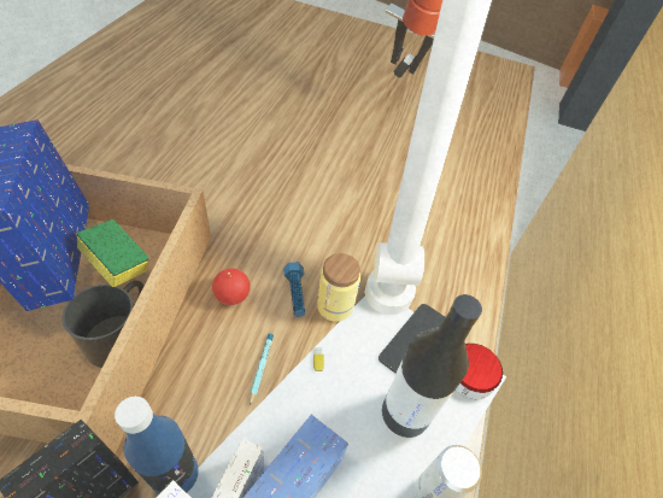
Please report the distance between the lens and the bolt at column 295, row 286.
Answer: 80.7 cm
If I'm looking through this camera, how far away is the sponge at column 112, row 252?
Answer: 69.2 cm
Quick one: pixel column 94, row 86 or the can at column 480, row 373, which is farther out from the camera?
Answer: Pixel column 94, row 86
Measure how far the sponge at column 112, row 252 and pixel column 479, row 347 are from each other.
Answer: 57.9 cm
